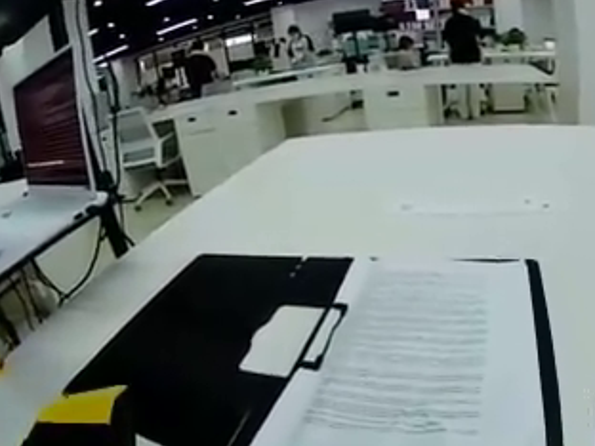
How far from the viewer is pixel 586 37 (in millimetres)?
1939

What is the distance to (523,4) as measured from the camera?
5156 mm

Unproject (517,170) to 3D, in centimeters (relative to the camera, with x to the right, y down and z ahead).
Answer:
(42.6, -10.5, 69.8)

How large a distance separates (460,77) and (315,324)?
2515mm

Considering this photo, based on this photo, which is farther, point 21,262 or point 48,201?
point 48,201

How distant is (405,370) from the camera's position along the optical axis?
0.315 metres

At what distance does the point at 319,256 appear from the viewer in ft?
1.820

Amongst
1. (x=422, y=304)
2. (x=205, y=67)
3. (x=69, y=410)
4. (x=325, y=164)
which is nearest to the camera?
(x=69, y=410)

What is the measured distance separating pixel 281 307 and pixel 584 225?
1.407ft

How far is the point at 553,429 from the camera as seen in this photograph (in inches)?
8.77

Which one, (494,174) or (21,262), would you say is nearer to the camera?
(21,262)

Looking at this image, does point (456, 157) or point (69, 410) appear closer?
point (69, 410)

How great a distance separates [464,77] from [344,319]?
2504mm

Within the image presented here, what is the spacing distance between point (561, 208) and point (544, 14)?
265.71 inches

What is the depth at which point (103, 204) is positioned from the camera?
1.921ft

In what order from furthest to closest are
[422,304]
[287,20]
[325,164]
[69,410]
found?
[287,20] > [325,164] > [422,304] > [69,410]

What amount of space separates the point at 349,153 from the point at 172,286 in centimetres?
60.8

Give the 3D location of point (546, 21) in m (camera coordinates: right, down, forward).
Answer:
(3.963, -3.397, 5.111)

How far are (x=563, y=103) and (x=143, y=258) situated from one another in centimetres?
302.8

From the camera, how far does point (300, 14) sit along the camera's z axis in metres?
6.050

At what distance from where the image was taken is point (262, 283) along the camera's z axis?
1.704ft

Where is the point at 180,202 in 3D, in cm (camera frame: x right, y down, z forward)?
(-96.7, -16.3, 321.6)

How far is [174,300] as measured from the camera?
1.720 feet
